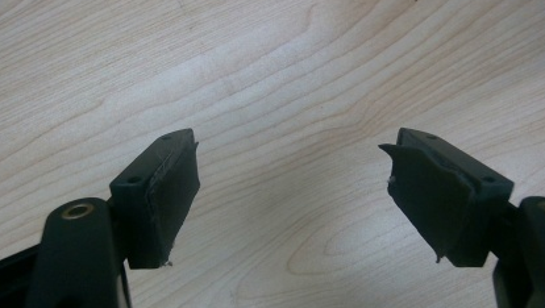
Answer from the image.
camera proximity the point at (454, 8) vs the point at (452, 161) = the point at (452, 161)
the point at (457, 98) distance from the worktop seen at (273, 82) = 10.4cm
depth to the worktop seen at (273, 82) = 16.4cm
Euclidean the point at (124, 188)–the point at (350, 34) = 14.8cm
